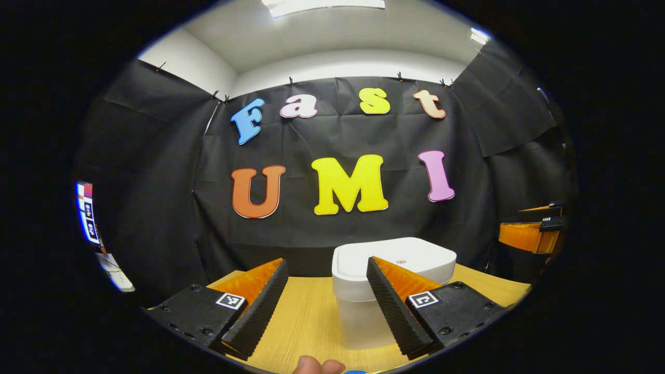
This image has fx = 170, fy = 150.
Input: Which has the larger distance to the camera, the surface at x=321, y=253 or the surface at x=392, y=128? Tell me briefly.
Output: The surface at x=392, y=128 is more distant.
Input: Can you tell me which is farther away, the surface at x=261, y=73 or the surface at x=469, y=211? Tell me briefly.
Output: I'd go with the surface at x=261, y=73.
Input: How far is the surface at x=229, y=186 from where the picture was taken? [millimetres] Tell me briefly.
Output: It's 748 millimetres away.
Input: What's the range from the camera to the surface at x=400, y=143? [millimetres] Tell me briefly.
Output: Its depth is about 752 millimetres.
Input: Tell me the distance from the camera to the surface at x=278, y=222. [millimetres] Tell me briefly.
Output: It's 707 millimetres away.
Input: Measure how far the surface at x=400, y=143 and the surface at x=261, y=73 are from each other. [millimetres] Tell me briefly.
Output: Looks like 1286 millimetres.
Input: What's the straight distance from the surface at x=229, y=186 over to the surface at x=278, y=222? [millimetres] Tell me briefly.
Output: It's about 344 millimetres.
